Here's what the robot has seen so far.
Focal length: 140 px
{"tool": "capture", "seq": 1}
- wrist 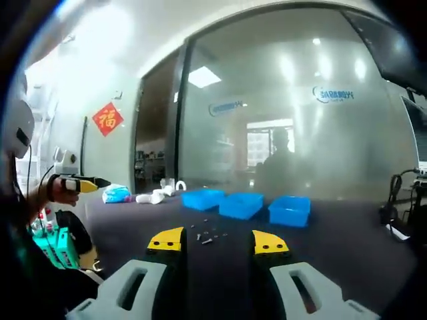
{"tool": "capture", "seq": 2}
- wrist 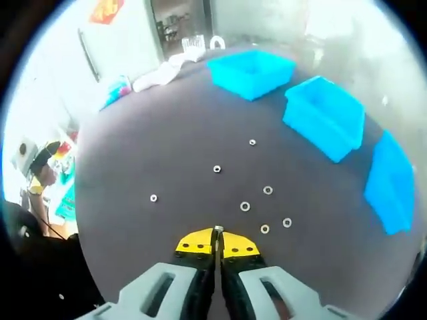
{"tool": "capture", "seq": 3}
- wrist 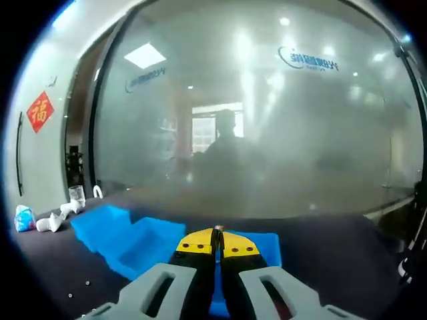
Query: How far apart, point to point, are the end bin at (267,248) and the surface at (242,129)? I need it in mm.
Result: I'd say 304 mm.
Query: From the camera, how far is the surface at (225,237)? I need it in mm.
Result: Approximately 95 mm.
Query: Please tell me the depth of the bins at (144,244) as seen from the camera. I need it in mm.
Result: It's 249 mm away.
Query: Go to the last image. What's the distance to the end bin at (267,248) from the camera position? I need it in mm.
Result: Roughly 206 mm from the viewpoint.
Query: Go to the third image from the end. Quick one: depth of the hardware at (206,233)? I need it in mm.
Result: It's roughly 316 mm from the lens.
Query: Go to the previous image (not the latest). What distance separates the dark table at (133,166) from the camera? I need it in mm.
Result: Somewhere near 173 mm.
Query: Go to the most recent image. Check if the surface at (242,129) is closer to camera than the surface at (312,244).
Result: no
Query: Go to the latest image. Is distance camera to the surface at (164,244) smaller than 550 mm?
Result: yes
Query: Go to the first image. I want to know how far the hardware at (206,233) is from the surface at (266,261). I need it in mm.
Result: Close to 284 mm.
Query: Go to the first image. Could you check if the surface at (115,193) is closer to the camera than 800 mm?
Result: yes
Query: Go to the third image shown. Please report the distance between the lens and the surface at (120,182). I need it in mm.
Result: Roughly 530 mm.
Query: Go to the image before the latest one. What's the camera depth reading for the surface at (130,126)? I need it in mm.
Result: The surface at (130,126) sits about 221 mm away.
